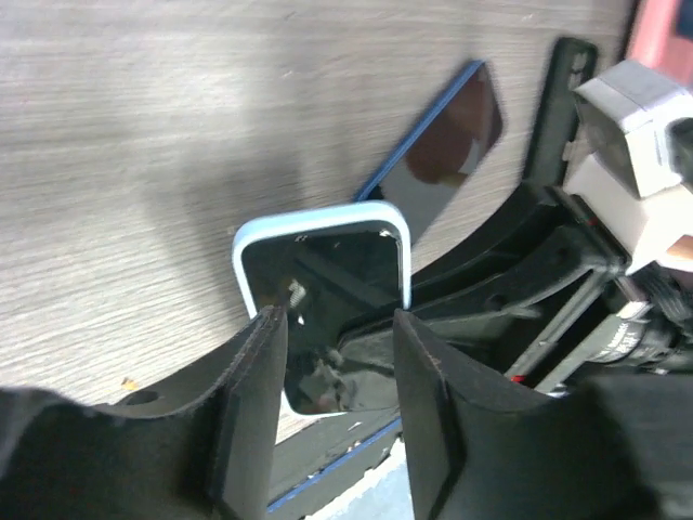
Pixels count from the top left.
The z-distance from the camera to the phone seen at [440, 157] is 0.30 m.
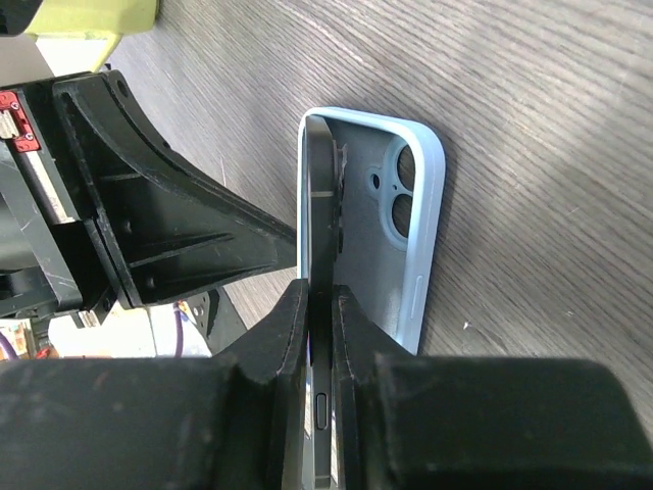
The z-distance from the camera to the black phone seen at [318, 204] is 0.11 m.
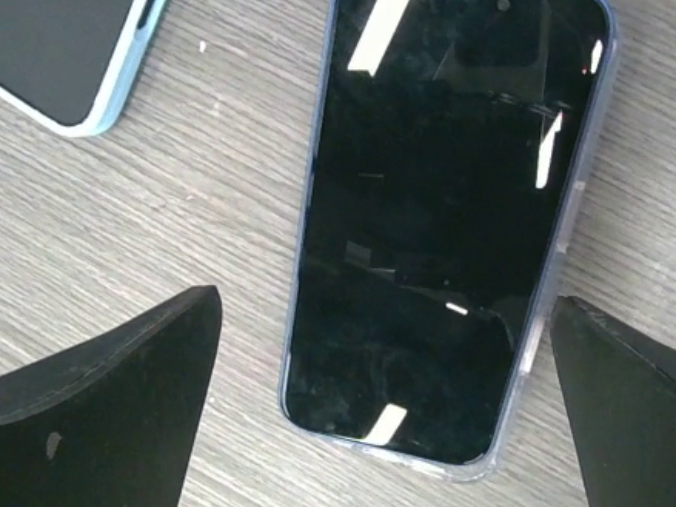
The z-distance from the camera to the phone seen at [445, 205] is 0.17 m.
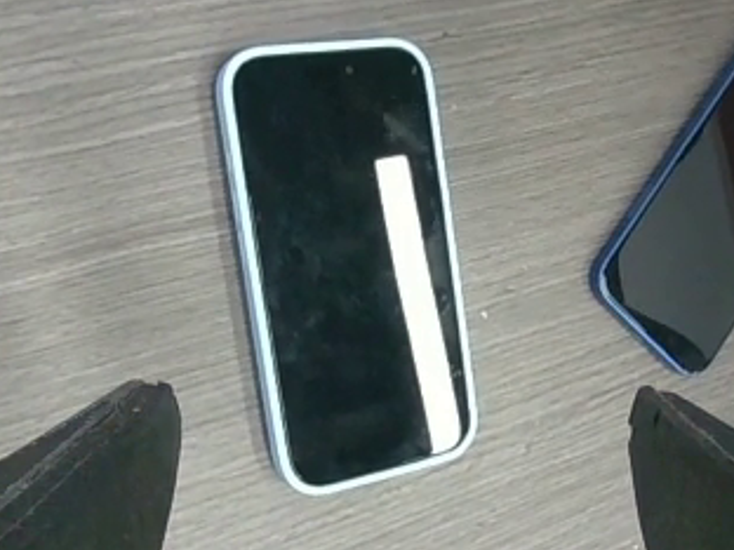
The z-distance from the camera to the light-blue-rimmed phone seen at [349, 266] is 0.32 m.
